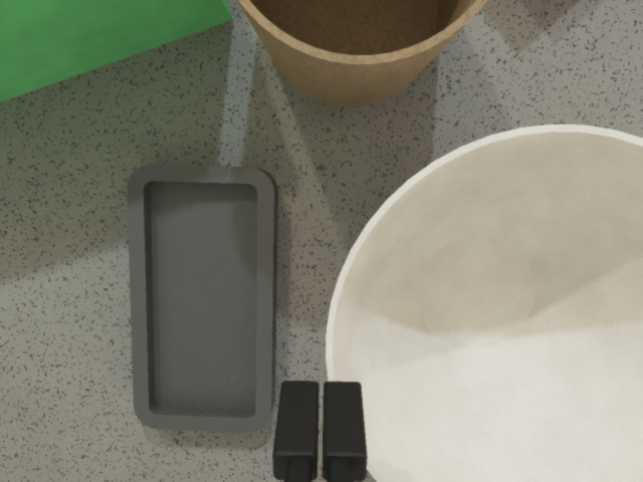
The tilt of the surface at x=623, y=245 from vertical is 30°.
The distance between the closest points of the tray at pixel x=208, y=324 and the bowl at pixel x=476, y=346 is 0.046 metres.
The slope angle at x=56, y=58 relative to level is 90°.
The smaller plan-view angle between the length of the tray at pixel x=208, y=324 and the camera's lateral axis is 88°.
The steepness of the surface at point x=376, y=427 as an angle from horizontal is 69°.
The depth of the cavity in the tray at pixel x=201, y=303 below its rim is 0.008 metres.
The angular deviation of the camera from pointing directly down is 8°.
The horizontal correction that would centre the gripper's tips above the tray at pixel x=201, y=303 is 0.056 metres.
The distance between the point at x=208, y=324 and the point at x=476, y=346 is 0.127 metres.
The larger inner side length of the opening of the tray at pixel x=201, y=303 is 0.108 metres.
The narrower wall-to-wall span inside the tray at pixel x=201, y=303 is 0.050 metres.
